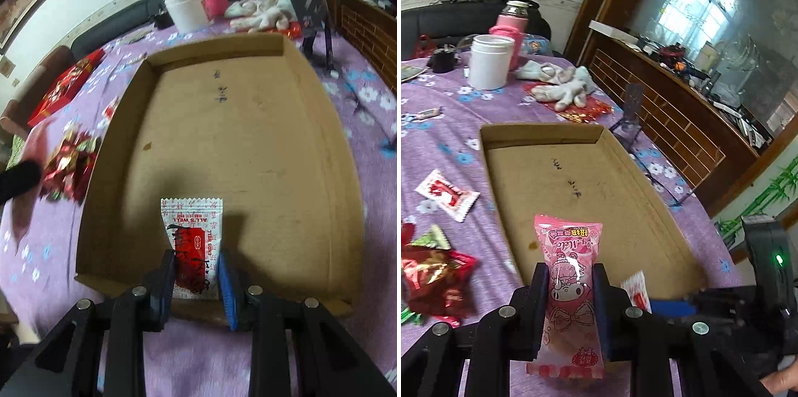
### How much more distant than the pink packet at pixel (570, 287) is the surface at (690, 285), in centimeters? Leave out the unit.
16.2

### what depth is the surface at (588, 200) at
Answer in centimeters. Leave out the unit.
29.1

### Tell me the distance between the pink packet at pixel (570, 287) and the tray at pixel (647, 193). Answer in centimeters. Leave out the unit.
23.4

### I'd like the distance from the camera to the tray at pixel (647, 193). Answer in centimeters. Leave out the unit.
31.6

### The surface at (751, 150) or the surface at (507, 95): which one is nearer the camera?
surface at (507, 95)

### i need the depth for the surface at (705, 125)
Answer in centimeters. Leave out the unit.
82.2

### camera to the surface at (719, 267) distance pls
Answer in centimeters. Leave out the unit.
32.2

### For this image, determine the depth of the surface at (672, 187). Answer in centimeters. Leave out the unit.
39.1

